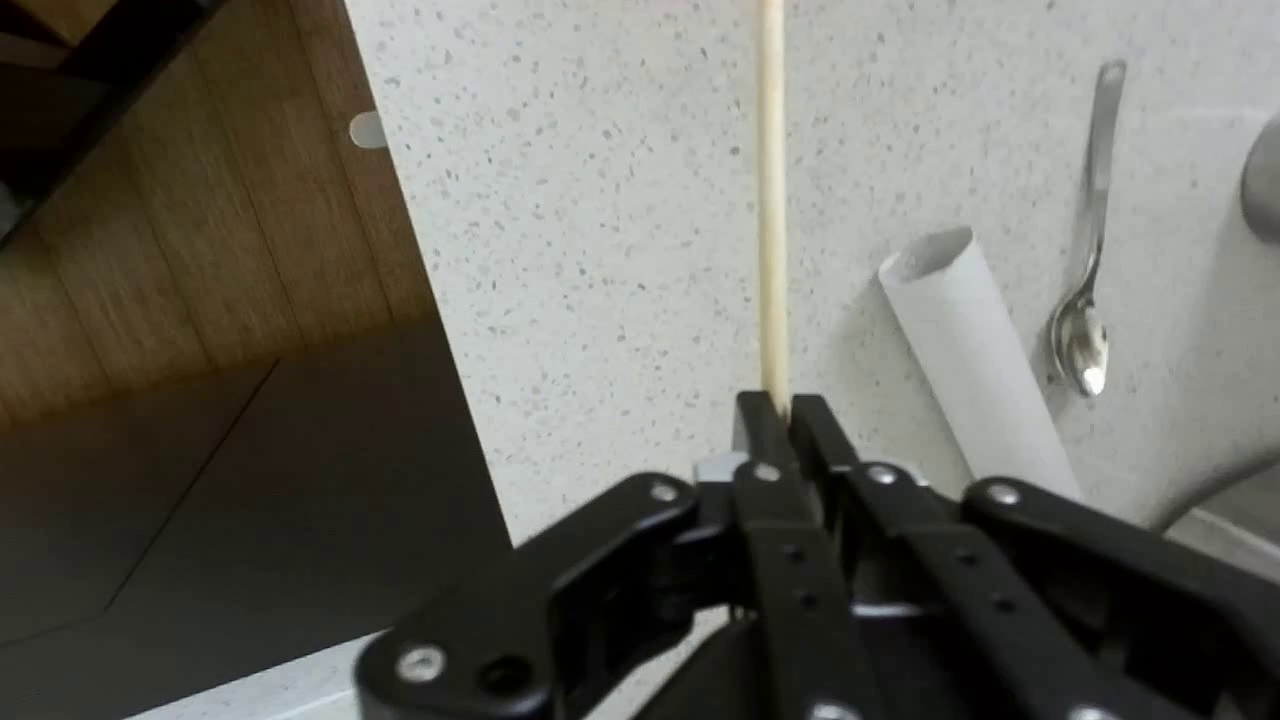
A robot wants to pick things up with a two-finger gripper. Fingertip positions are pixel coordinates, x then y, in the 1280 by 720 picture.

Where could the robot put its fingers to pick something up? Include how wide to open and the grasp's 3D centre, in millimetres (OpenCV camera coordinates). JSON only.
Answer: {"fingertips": [[1024, 360], [1117, 332]], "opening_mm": 59, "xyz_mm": [222, -8, 383]}

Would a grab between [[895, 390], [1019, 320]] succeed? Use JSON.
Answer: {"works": true}

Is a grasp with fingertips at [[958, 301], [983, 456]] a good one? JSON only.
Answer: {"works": false, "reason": "finger_hits_object"}

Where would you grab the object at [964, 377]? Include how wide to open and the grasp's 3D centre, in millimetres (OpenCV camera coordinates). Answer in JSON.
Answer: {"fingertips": [[928, 460], [1015, 301]], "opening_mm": 89, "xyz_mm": [162, 10, 367]}

